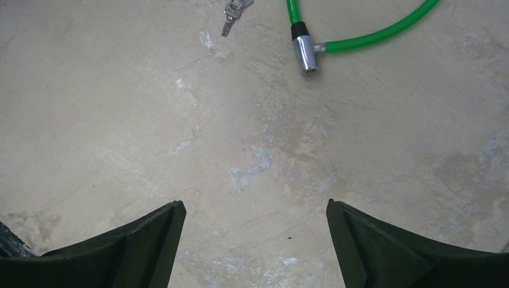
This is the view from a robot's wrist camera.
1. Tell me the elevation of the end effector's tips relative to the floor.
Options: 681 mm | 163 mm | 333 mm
163 mm
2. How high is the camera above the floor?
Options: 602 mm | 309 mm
309 mm
